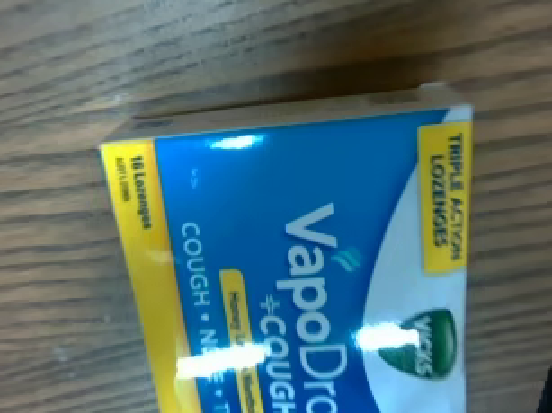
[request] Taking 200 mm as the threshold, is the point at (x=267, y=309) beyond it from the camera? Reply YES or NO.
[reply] NO.
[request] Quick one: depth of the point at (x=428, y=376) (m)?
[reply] I'd estimate 0.143 m.
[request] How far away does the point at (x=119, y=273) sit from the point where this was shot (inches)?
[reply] Its depth is about 6.7 in.
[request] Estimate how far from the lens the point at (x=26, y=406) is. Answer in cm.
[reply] 19.0 cm or so.
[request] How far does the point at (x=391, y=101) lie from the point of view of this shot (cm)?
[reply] That's 13.4 cm.
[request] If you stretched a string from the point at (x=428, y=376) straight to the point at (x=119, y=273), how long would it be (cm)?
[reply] Best guess: 8.9 cm.
